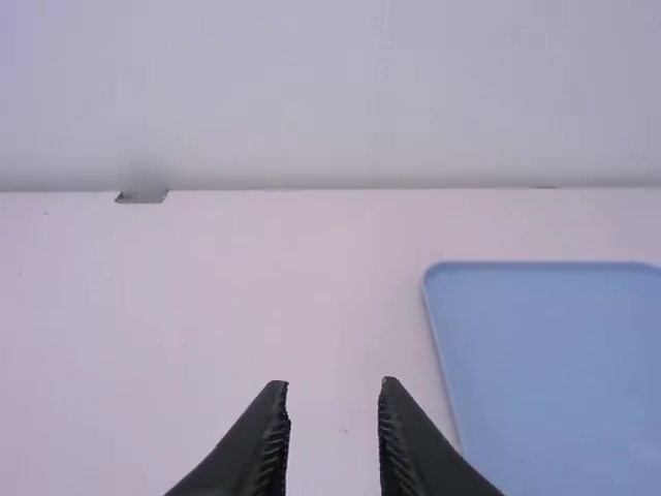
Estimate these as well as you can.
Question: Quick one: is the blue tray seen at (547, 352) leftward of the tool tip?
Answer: No

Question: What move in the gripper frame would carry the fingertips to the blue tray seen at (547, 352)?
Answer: Right 19.0 cm / down 16.3 cm / forward 21.4 cm

